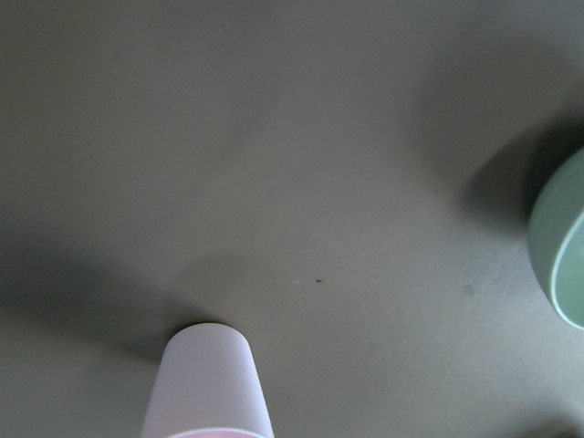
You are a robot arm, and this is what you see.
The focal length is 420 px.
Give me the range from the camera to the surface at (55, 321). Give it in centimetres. 25.0
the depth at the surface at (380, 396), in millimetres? 345
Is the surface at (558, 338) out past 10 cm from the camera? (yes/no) yes
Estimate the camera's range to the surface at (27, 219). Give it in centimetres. 21.3
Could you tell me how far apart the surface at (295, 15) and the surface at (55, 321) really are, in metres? 0.217
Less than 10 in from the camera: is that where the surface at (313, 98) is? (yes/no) yes
